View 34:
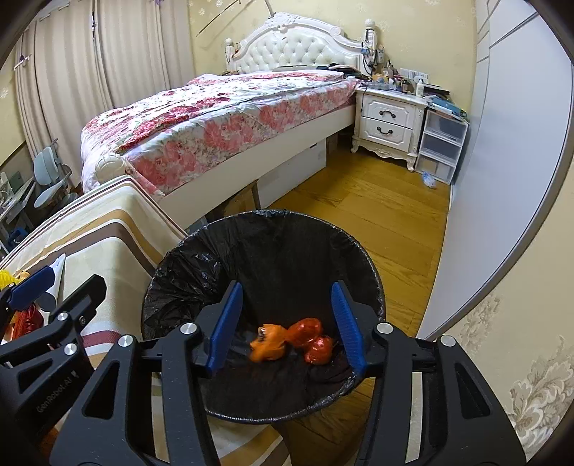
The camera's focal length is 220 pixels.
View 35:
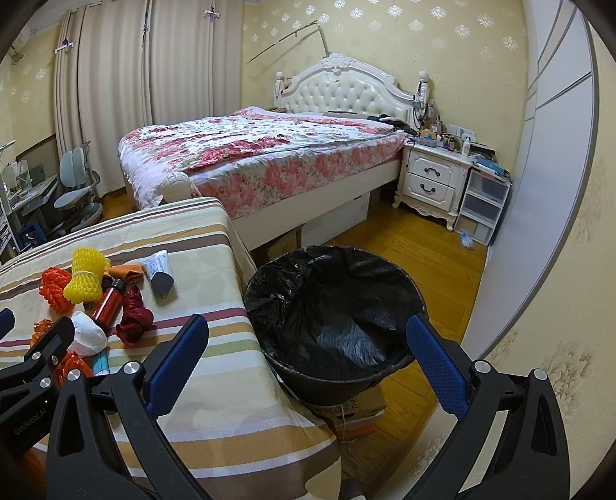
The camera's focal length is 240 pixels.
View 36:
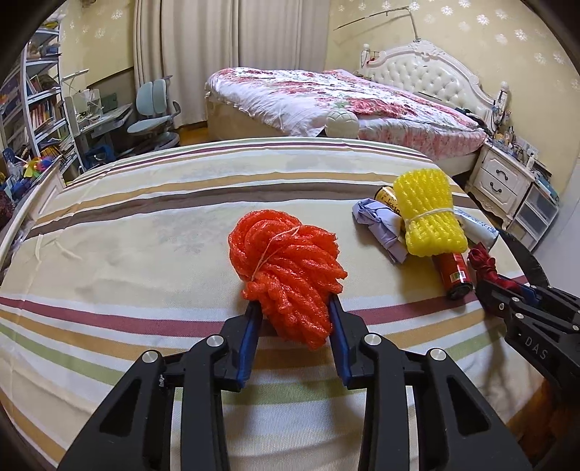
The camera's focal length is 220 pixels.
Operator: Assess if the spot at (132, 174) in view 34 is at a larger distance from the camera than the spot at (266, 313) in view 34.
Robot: Yes
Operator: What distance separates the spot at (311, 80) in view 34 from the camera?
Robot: 111.4 cm
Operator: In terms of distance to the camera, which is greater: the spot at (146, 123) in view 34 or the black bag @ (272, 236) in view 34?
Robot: The spot at (146, 123) in view 34
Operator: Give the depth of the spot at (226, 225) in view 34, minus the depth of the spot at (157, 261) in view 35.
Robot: 5.5 cm
